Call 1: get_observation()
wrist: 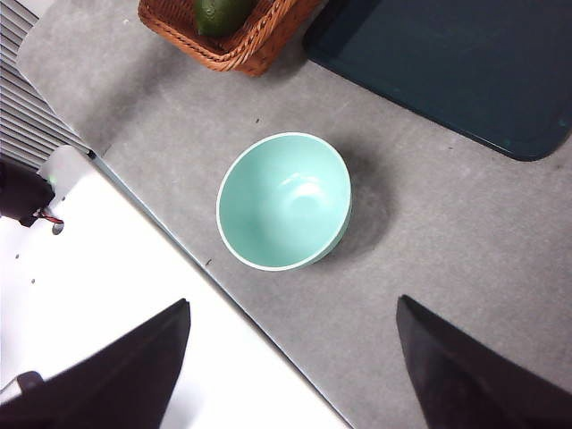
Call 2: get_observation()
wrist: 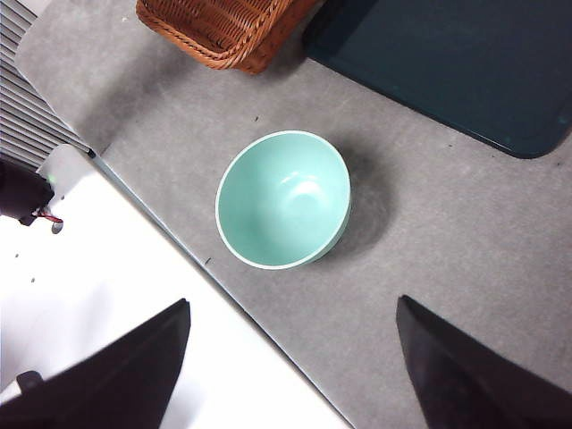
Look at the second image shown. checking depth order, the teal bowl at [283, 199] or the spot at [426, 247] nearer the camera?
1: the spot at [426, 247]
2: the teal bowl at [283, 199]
1
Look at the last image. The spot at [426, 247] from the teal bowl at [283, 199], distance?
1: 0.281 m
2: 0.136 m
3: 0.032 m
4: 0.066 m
2
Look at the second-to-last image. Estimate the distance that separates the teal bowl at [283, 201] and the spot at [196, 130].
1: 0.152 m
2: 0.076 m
1
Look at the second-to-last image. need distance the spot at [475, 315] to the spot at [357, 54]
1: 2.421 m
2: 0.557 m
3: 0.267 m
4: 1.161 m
3
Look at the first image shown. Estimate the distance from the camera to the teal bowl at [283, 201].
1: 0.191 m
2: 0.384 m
2
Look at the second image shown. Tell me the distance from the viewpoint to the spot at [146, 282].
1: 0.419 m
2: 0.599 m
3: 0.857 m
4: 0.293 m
1
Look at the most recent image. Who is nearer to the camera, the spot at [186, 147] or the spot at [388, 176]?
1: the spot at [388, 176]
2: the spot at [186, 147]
1
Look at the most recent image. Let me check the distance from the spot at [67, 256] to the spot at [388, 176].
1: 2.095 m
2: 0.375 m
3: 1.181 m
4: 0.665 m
2
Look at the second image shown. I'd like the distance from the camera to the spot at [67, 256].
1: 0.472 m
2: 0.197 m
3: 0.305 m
1
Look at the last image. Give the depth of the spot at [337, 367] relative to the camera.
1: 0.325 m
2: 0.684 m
1
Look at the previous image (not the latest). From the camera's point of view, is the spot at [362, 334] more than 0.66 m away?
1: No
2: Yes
1
